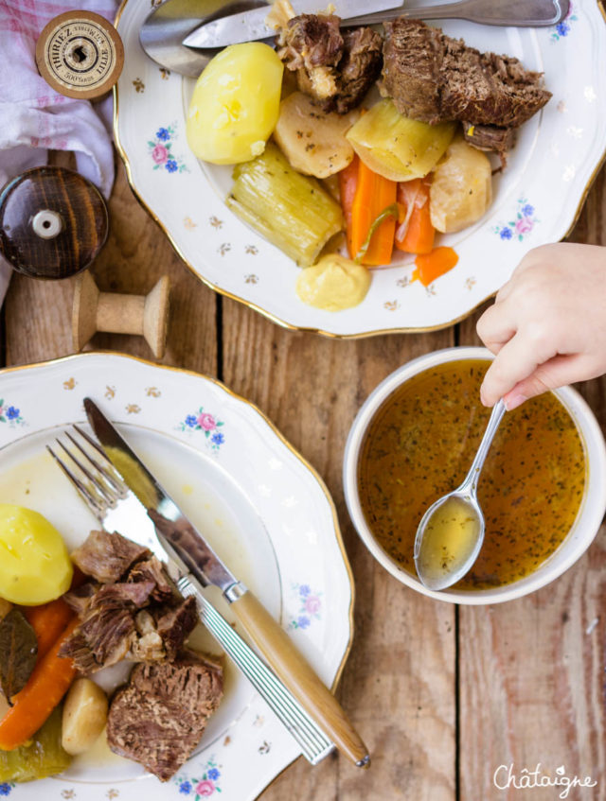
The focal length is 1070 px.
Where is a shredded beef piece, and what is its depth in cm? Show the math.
Location: (456, 79)
Edges: (384, 55), (542, 106)
Size in the image = √((542 - 384)² + (106 - 55)²) = 166 px
True size ≈ 7.7 cm
Depth = focal length × true size / size in the image = 1070 × 7.7 / 166 = 49.6 cm
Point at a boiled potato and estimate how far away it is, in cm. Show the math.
Location: (235, 104)
Edges: (212, 163), (261, 43)
Size in the image = √((261 - 212)² + (163 - 43)²) = 130 px
True size ≈ 6.0 cm
Depth = focal length × true size / size in the image = 1070 × 6.0 / 130 = 49.4 cm
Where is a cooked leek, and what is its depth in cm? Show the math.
Location: (285, 205)
Edges: (238, 165), (326, 242)
Size in the image = √((326 - 238)² + (242 - 165)²) = 117 px
True size ≈ 5.6 cm
Depth = focal length × true size / size in the image = 1070 × 5.6 / 117 = 51.2 cm
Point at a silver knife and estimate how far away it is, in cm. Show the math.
Location: (229, 585)
Edges: (84, 398), (365, 764)
Size in the image = √((365 - 84)² + (764 - 398)²) = 461 px
True size ≈ 22.4 cm
Depth = focal length × true size / size in the image = 1070 × 22.4 / 461 = 52.0 cm
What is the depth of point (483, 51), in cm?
51.8
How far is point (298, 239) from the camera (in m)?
0.512
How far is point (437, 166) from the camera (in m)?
0.516
